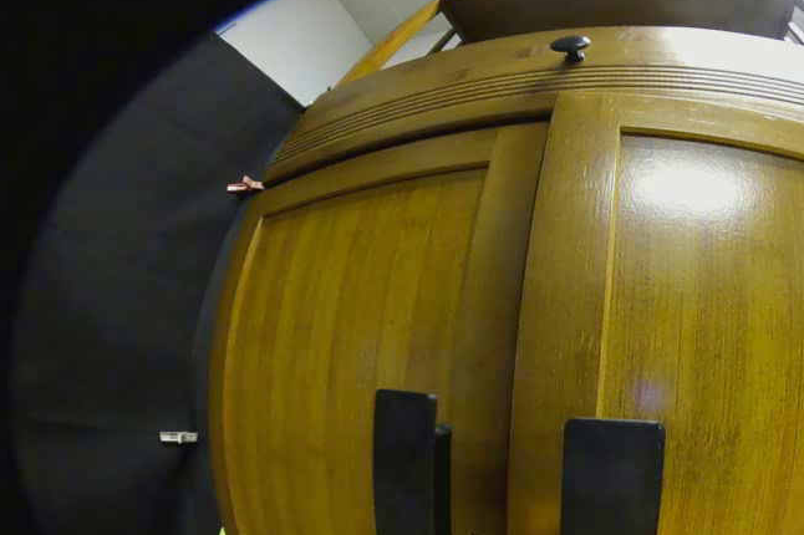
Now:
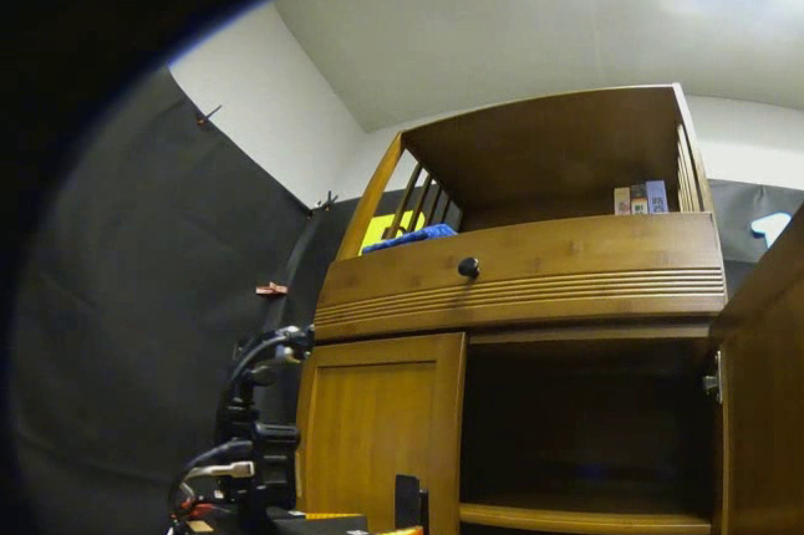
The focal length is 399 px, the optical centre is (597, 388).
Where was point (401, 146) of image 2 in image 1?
[437, 8]
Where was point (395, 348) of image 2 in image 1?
[406, 158]
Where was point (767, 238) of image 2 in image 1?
out of view
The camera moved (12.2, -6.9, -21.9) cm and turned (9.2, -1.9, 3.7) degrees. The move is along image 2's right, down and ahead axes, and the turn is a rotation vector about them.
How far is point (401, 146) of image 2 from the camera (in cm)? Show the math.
Same point in image 1: (437, 8)
Lens distortion: too large to triangulate
Estimated depth ~ 65.0 cm
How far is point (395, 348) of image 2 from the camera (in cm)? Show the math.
Same point in image 1: (406, 158)
Lens distortion: too large to triangulate
Estimated depth ~ 43.8 cm
